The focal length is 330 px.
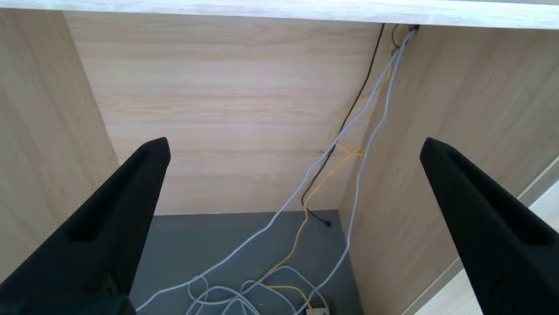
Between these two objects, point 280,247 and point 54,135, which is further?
point 280,247

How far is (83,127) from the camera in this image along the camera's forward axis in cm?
75.8

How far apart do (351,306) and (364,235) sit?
23.8 cm

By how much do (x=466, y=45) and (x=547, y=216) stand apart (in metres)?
0.304

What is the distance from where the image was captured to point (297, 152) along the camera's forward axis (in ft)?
3.369

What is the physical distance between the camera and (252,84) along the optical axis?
0.845 m

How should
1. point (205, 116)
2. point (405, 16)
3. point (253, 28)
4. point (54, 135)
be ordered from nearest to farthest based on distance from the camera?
point (405, 16)
point (54, 135)
point (253, 28)
point (205, 116)

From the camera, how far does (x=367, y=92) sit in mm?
879

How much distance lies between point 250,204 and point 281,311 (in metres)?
0.368

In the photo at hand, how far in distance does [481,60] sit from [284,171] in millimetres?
650

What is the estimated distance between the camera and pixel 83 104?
0.756 m

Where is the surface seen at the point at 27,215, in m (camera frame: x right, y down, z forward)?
(-0.439, 0.101, 0.565)

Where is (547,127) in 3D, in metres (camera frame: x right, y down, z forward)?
(0.354, -0.040, 0.447)

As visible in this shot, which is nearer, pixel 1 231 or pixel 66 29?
pixel 1 231

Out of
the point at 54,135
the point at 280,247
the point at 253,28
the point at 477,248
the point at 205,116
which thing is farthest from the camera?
the point at 280,247

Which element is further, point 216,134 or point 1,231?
point 216,134

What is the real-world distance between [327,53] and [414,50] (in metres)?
0.193

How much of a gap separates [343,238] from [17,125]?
0.981 meters

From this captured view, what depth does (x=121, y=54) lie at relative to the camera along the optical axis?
748mm

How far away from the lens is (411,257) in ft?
2.540

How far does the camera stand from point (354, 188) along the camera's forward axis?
1.100 m

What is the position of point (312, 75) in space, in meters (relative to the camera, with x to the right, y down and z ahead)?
(0.081, -0.203, 0.841)

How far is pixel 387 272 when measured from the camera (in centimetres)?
88.5
